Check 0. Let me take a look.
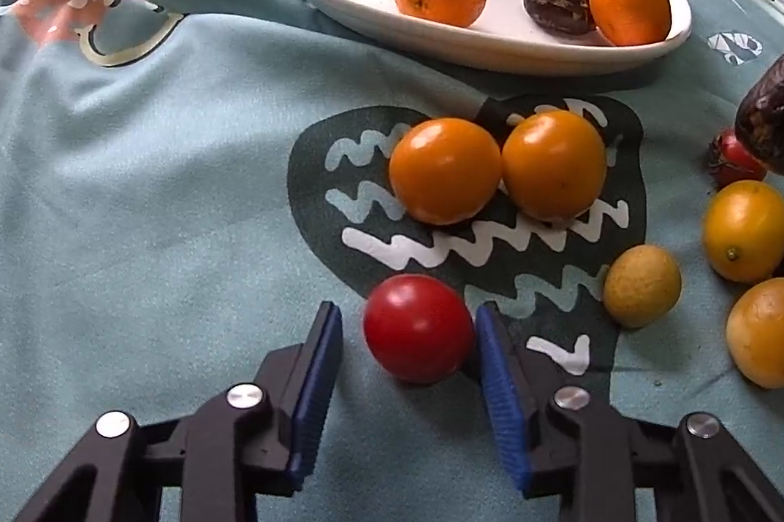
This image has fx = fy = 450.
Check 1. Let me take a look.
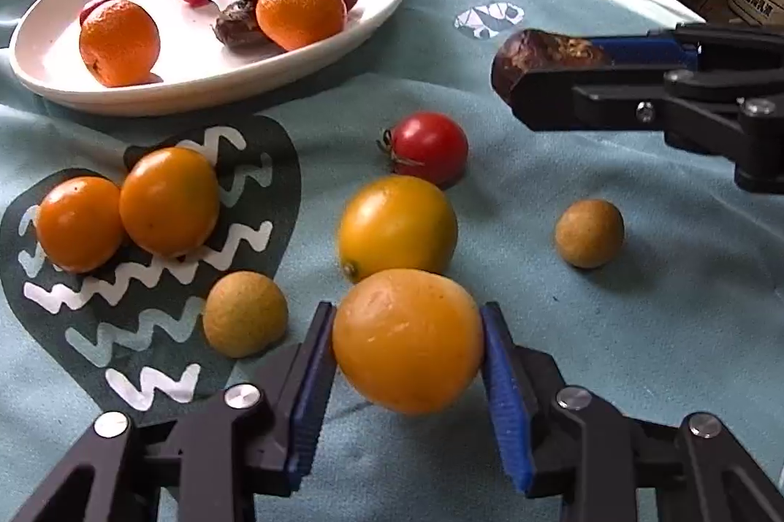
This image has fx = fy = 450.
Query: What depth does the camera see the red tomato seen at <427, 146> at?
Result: It's 171 millimeters away.
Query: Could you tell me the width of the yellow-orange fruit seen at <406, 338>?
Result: Around 37 millimeters, I'd say.
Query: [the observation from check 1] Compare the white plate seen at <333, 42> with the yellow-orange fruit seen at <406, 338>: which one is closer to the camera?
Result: The yellow-orange fruit, by the look of it.
